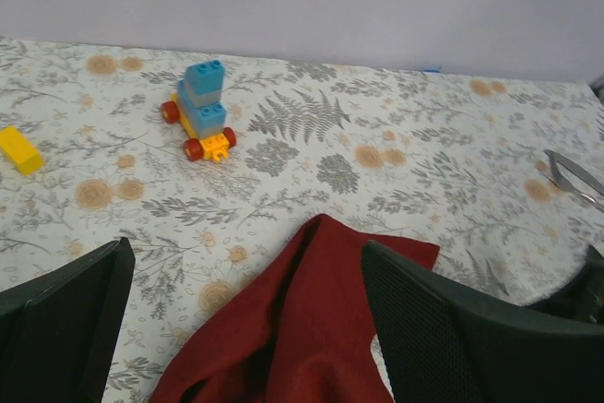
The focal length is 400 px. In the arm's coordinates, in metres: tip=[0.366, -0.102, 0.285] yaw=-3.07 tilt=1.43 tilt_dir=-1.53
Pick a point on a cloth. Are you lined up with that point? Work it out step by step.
Cloth: at (276, 356)
Where the gripper would land, going straight down: (195, 354)
Error right in the picture ≈ 0.067 m
Error up in the picture ≈ -0.003 m
Picture right, in the arm's axes = (cos(yaw), sin(yaw)) = (cos(-3.07), sin(-3.07)) = (-0.997, -0.072)
Picture up, in the arm's axes = (-sin(yaw), cos(yaw)) = (0.072, -0.997)
Move = error right · picture right + error up · picture up = 0.067 · (-0.997, -0.072) + (-0.003) · (0.072, -0.997) = (-0.067, -0.002) m
New position = tip + move = (0.366, -0.102) + (-0.067, -0.002) = (0.299, -0.104) m
Length of the move = √((-0.067)² + (-0.002)²) = 0.067 m
Lined up (within 0.02 m)? 0.067 ≥ 0.02, so no
